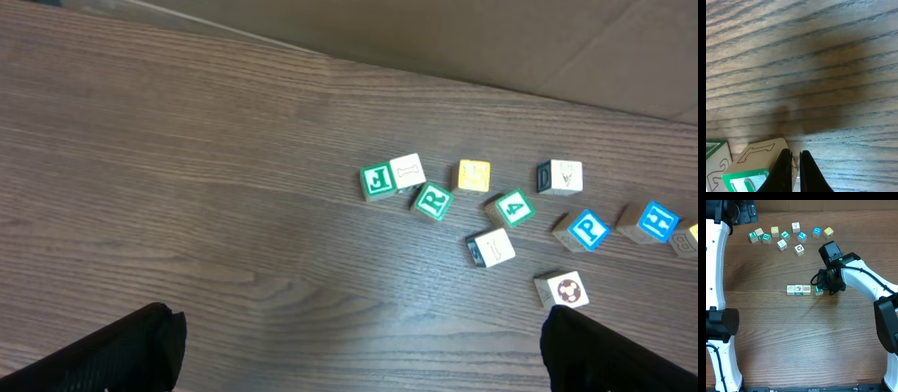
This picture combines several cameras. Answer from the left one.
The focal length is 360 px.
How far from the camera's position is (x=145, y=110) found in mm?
407

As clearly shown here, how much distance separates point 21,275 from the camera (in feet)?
1.22

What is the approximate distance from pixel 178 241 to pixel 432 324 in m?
0.28

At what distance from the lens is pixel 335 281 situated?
1.204 feet

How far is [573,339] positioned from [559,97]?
40.3 cm

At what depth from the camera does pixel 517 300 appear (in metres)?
0.36

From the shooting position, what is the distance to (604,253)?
0.37 metres

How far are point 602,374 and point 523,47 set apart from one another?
345 millimetres

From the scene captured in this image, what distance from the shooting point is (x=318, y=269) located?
1.213 feet

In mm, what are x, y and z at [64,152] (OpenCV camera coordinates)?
(-317, -49, 398)

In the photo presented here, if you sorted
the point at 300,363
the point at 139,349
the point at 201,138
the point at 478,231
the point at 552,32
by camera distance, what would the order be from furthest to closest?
1. the point at 201,138
2. the point at 478,231
3. the point at 300,363
4. the point at 552,32
5. the point at 139,349

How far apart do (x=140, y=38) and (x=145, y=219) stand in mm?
218

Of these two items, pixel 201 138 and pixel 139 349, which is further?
pixel 201 138

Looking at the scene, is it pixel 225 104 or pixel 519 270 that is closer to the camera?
pixel 519 270

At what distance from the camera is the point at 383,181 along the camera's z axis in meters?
0.35

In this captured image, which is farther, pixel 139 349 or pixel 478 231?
pixel 478 231

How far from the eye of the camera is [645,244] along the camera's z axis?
0.37 metres

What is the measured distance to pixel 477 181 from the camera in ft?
1.16

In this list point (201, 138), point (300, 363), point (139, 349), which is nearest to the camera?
point (139, 349)

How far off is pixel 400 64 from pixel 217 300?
323mm

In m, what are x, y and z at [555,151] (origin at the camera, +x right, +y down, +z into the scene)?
(0.226, -0.049, 0.391)

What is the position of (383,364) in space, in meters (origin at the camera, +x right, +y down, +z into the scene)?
(0.034, 0.166, 0.351)

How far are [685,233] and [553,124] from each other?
0.16 meters
